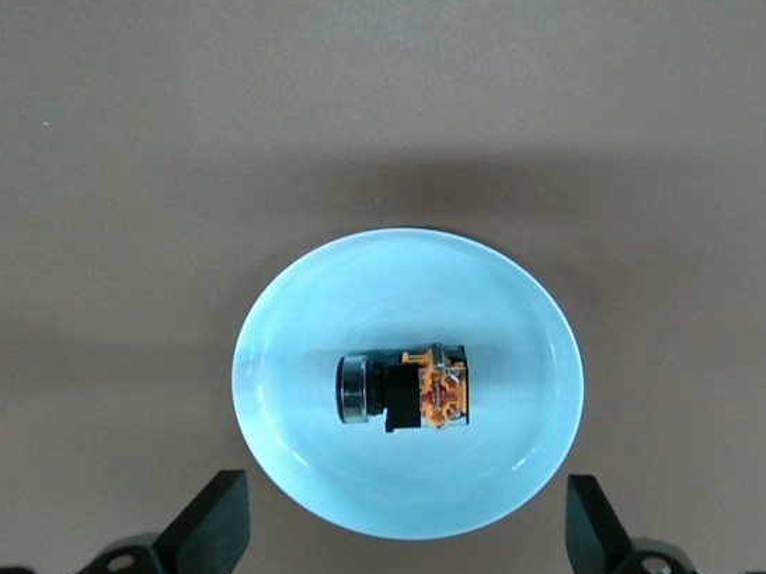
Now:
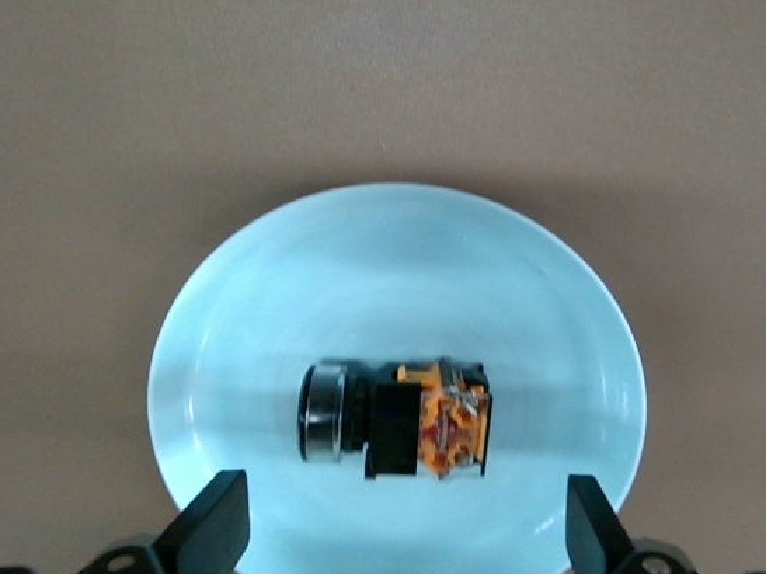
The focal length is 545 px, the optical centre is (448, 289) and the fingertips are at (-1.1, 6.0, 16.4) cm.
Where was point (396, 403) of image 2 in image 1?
[402, 378]
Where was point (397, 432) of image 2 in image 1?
[405, 398]
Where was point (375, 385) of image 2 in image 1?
[387, 366]
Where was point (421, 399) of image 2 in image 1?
[419, 374]
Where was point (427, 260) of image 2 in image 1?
[417, 274]
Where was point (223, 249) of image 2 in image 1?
[275, 281]
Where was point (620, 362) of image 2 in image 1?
[560, 337]
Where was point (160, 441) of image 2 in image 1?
[242, 416]
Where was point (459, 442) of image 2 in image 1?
[449, 402]
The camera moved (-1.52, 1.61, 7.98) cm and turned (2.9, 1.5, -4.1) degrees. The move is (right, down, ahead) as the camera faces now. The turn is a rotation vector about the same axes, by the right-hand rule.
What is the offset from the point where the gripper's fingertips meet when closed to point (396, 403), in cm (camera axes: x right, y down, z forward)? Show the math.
Same point in image 1: (402, 378)
Lens distortion: small
Without the rotation = (402, 378) rotated by (-2.9, -1.5, 4.1) degrees = (380, 403)
Shift in x = 380 − 396 = -16 px
Pixels from centre = 380 − 448 = -68 px
Depth = (focal length × move right − pixels from centre × move ahead) / shift = (545 × (-1.52) − (-68) × 7.98) / (-16) = (-828.4 − (-542.64)) / (-16) = -285.76 / (-16) = 17.9 cm
Right of the camera = (x − centre x) × depth / focal length = (396 − 448) × 17.9 / 545 = -1.7 cm
Down from the camera = (y − centre y) × depth / focal length = (403 − 289) × 17.9 / 545 = 3.7 cm
From the fingertips = (right, down, depth) − fingertips = (-1.7, 3.7, 17.9) − (-1.1, 6.0, 16.4) = (-0.6, -2.3, 1.5) cm
Between the fingers? no
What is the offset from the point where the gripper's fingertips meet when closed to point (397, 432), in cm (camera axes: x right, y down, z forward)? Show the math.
Same point in image 1: (405, 398)
Lens distortion: small, but the point shifts too little to triangulate reliably
Depth ≈ 18.6 cm
Right of the camera = (x − centre x) × depth / focal length = (397 − 448) × 18.6 / 545 = -1.7 cm
Down from the camera = (y − centre y) × depth / focal length = (432 − 289) × 18.6 / 545 = 4.9 cm
From the fingertips = (right, down, depth) − fingertips = (-1.7, 4.9, 18.6) − (-1.1, 6.0, 16.4) = (-0.6, -1.1, 2.2) cm
Between the fingers? no
